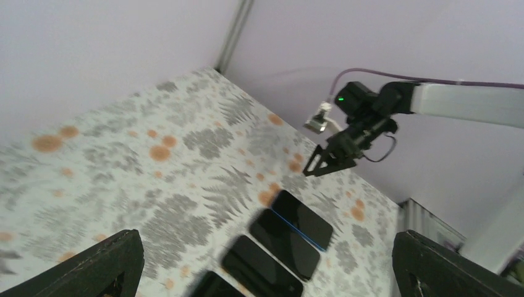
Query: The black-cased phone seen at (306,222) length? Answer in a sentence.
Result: End to end, the black-cased phone seen at (306,222) spans about 0.144m.
